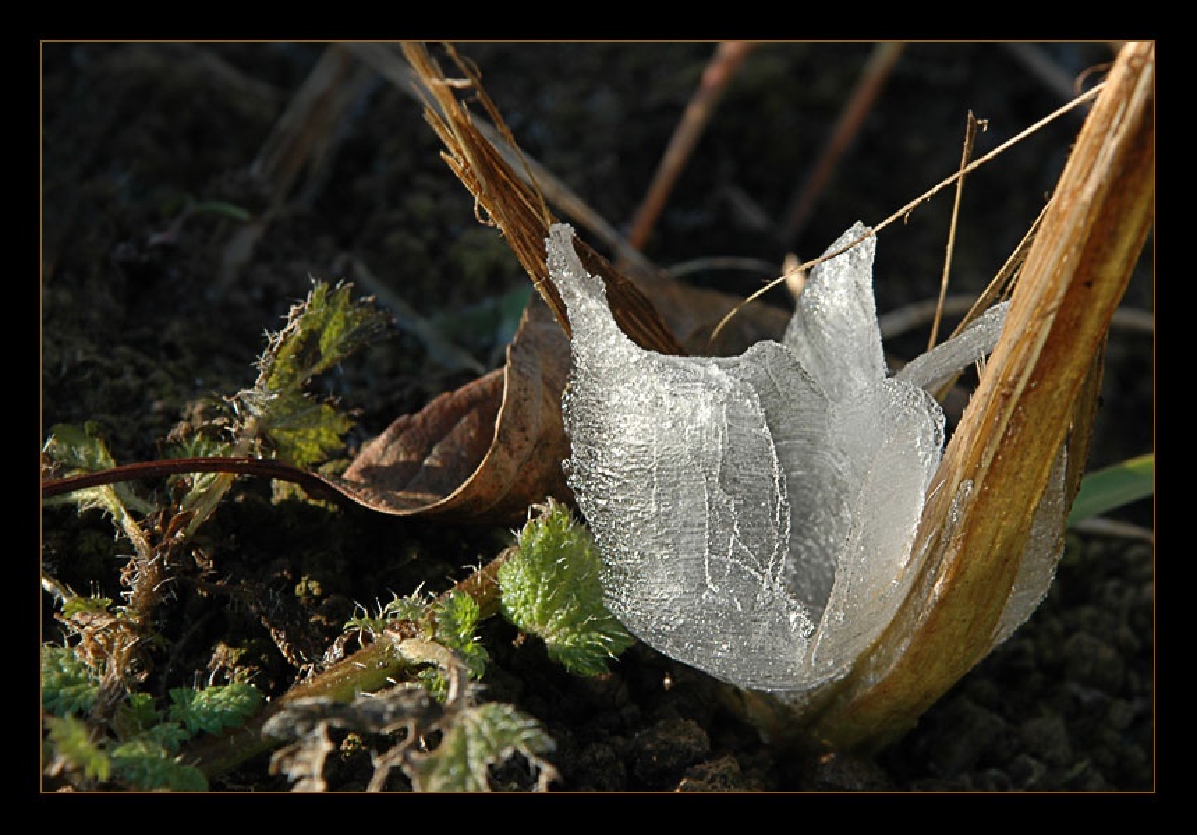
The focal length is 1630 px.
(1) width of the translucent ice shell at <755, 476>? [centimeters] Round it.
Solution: 6cm.
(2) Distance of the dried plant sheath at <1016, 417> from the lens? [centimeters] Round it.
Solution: 21cm.
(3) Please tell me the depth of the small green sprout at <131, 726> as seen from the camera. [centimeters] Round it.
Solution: 22cm.
